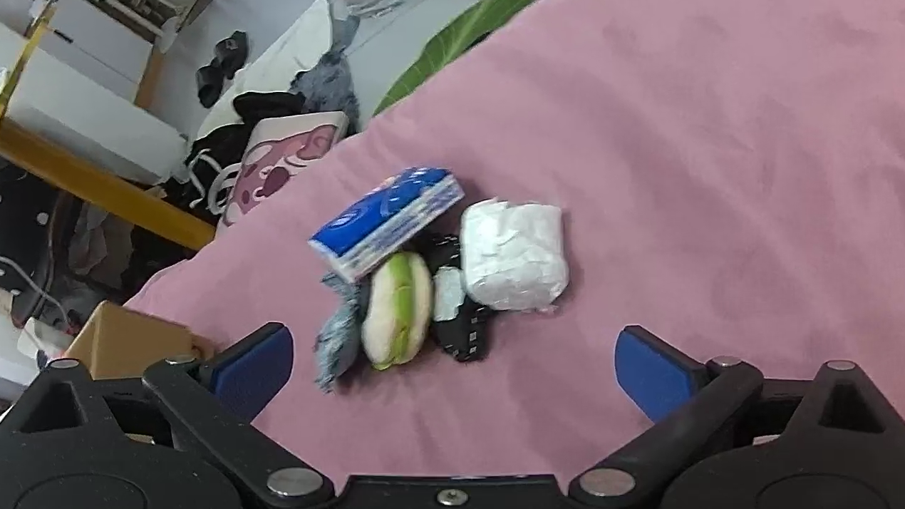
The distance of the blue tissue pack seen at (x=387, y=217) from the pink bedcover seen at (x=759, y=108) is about 6.7 inches.
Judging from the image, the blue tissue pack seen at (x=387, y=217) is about 2.8 inches long.
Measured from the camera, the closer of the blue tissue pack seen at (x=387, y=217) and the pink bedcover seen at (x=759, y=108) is the pink bedcover.
